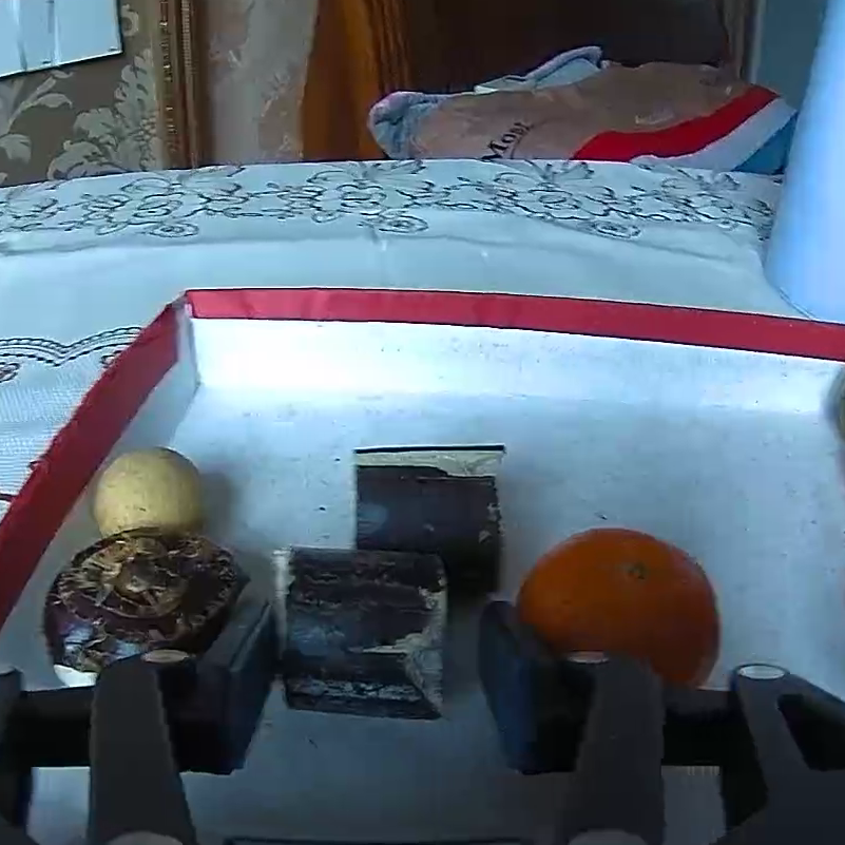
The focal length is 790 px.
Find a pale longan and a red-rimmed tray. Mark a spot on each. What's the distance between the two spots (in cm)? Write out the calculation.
Pale longan: pixel (150, 491), depth ≈ 17.8 cm
Red-rimmed tray: pixel (46, 487), depth ≈ 17.1 cm
Offset in the image plane ≈ 2.3 cm
Depth offset = 17.8 - 17.1 = 0.7 cm
Straight-line distance = sqrt(offset in the image plane^2 + depth offset^2) = sqrt(2.3^2 + 0.7^2) = 2.4 cm
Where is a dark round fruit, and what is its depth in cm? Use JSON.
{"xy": [136, 600], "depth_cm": 14.9}
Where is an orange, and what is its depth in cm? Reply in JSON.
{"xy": [616, 600], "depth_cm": 13.7}
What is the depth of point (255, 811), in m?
0.136
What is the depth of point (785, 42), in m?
2.881
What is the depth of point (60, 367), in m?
0.279
